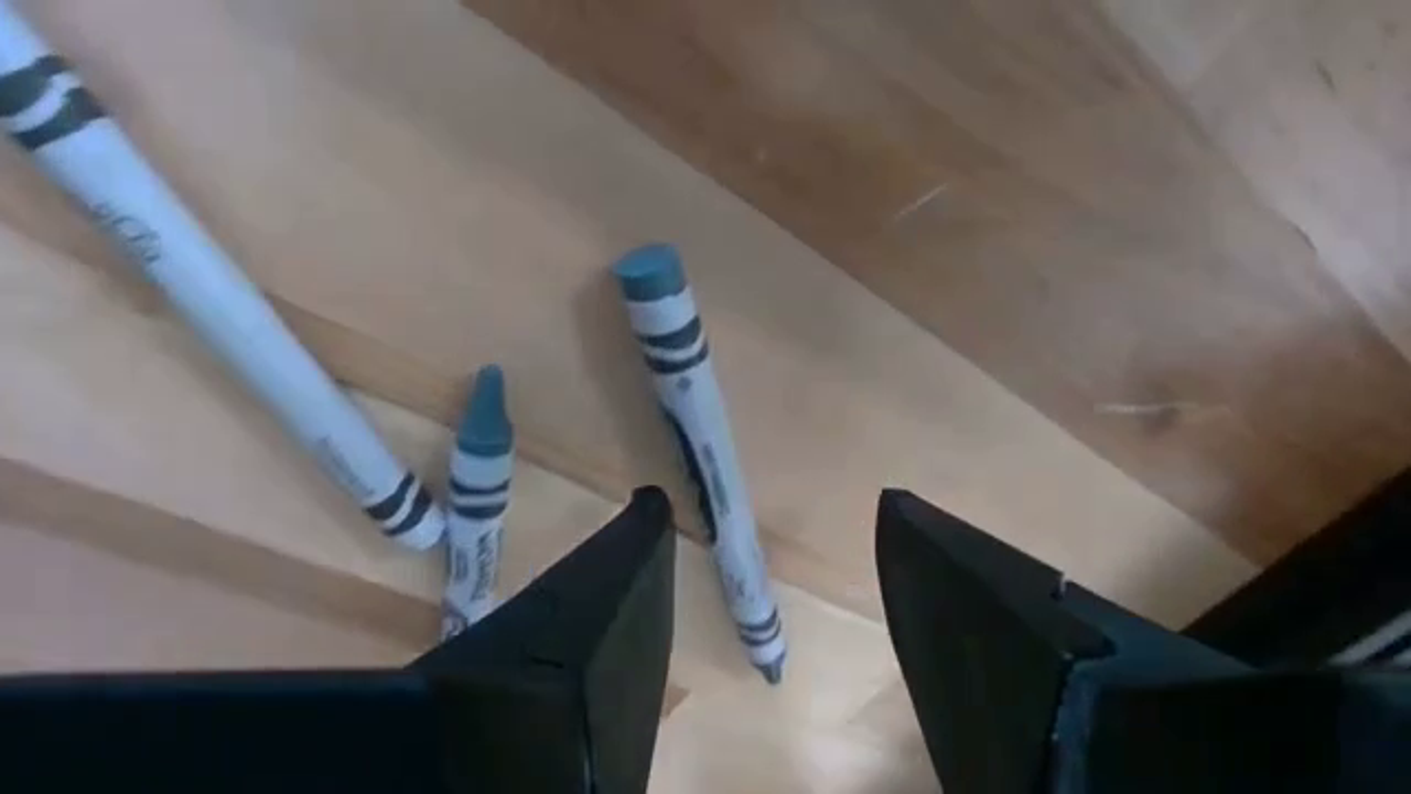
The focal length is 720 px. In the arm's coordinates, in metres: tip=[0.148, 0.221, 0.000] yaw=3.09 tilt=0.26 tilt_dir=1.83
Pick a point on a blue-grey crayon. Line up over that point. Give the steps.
Blue-grey crayon: pixel (702, 473)
Going straight down, the gripper lands at: (777, 467)
Gap right in the picture ≈ -0.013 m
Gap up in the picture ≈ 0.002 m
Picture right, in the arm's axes = (cos(yaw), sin(yaw)) = (cos(3.09), sin(3.09)) = (-0.999, 0.052)
Picture up, in the arm's axes = (-sin(yaw), cos(yaw)) = (-0.052, -0.999)
Move = gap right * picture right + gap up * picture up = -0.013 * (-0.999, 0.052) + 0.002 * (-0.052, -0.999) = (0.013, -0.003) m
Goal = tip + move = (0.148, 0.221) + (0.013, -0.003) = (0.161, 0.218) m
Length of the move = sqrt(0.013^2 + (-0.003)^2) = 0.013 m
Lined up to begin with (within 0.02 m)? 0.013 < 0.02, so yes
